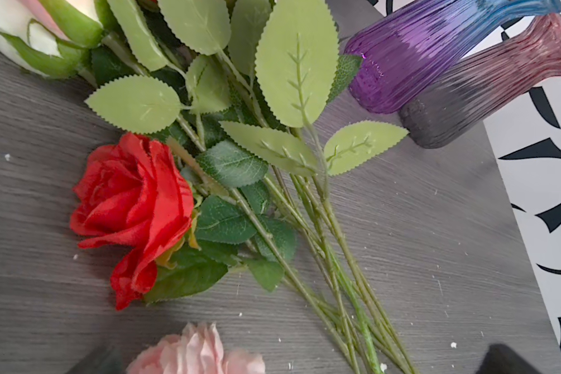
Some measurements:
Operator: If the gripper visits the red rose at x=136, y=201 and then comes home, is the homeward part of the trip rightward as seen from the wrist camera?
Robot: Yes.
Operator: Would the red rose at x=136, y=201 survive a crop that discards the left half of the image?
Robot: No.
